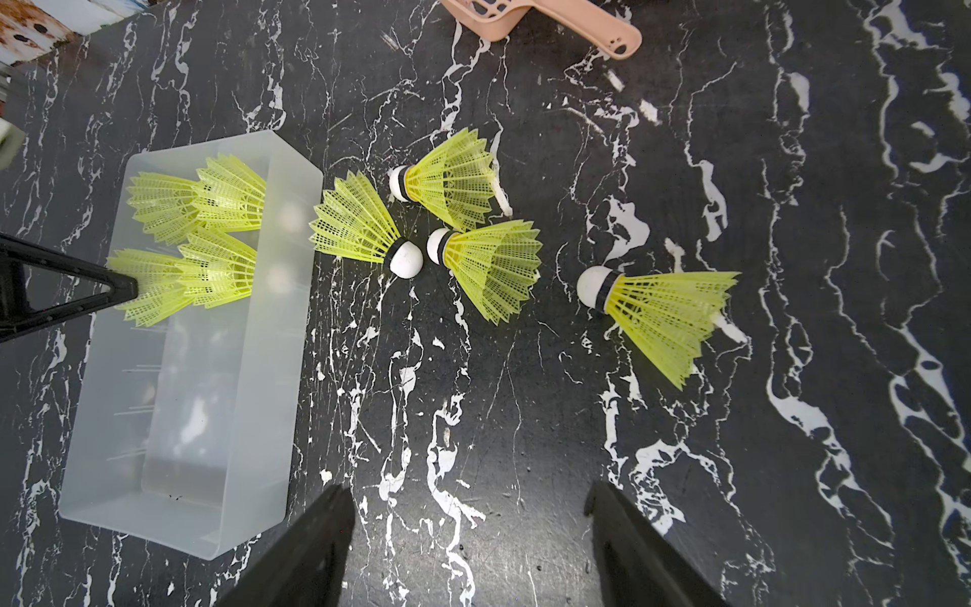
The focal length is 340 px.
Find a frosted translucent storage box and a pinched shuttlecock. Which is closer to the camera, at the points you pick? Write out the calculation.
Frosted translucent storage box: at (177, 475), depth ≈ 31.5 cm
Pinched shuttlecock: at (662, 308), depth ≈ 18.2 cm
Comparison: 18.2 < 31.5
Closer to the camera: pinched shuttlecock
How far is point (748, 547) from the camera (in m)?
0.192
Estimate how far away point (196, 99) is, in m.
0.390
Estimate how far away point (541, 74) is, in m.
0.271
